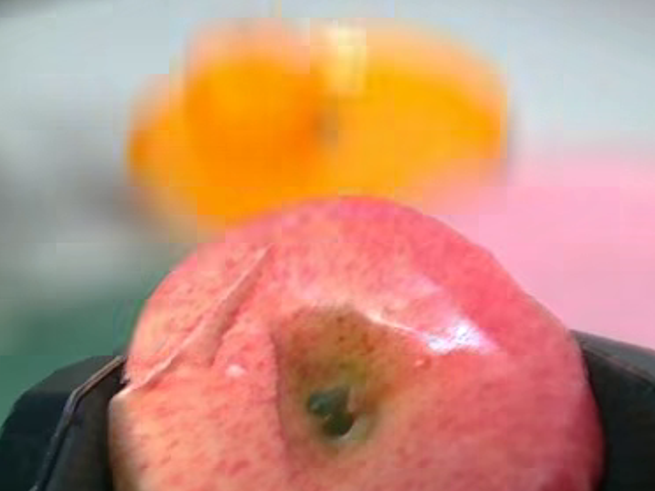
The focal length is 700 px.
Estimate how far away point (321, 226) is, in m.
0.09
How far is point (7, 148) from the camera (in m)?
0.42
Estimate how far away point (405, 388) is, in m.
0.08
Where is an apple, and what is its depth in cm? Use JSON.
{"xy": [358, 437], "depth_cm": 7.7}
